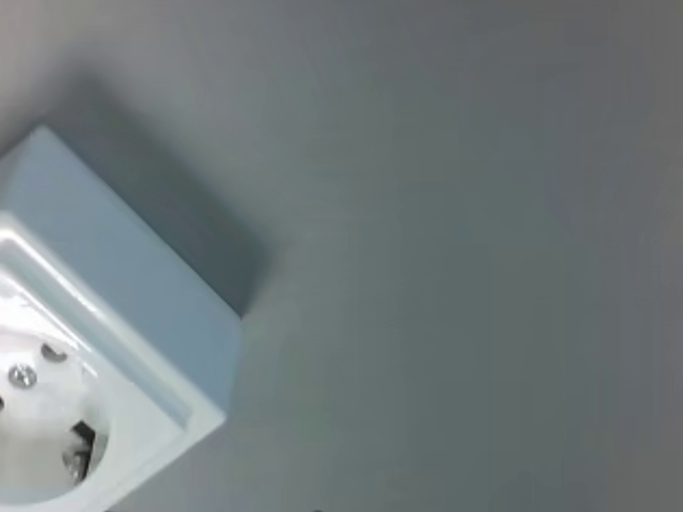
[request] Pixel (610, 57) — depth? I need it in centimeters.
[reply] 27.8 centimetres
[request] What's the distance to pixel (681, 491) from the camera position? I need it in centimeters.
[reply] 32.3 centimetres
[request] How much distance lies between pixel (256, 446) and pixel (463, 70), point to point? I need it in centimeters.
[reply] 10.1 centimetres
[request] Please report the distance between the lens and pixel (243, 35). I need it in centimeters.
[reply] 27.5 centimetres
